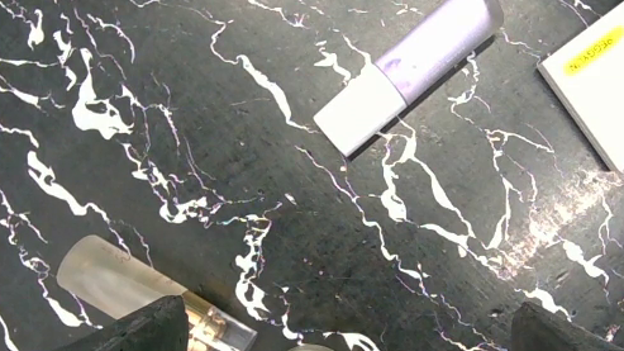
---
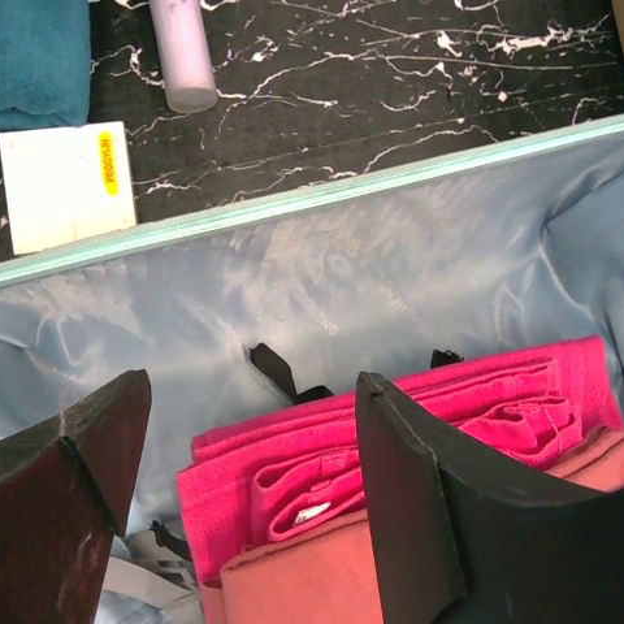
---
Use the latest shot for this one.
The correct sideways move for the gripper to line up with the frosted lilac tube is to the left.
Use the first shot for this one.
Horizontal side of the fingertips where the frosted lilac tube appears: right
